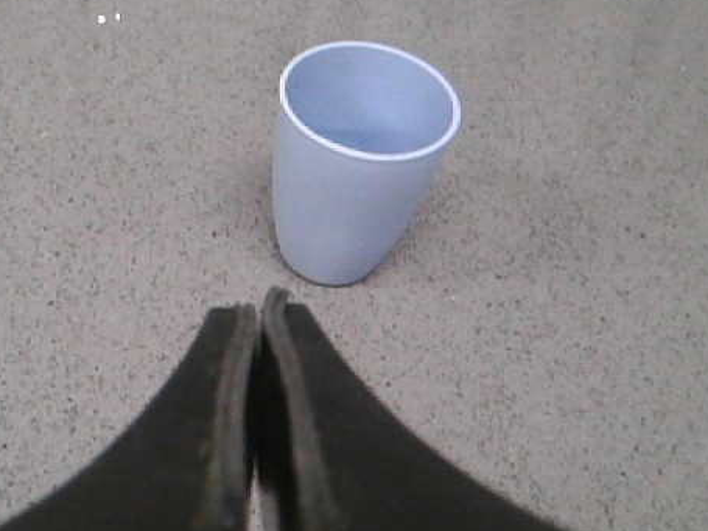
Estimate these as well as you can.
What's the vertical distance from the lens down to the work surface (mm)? Roughly 309 mm
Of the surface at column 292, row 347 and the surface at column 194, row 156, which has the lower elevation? The surface at column 194, row 156
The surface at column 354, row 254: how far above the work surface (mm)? Roughly 34 mm
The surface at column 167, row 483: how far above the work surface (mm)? Roughly 239 mm
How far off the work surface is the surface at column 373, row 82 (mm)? Roughly 85 mm
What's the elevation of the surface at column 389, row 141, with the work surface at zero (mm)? Roughly 56 mm
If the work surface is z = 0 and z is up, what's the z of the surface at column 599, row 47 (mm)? Roughly 0 mm
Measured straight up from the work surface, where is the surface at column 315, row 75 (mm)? Roughly 91 mm
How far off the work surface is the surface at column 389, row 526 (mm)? Roughly 245 mm
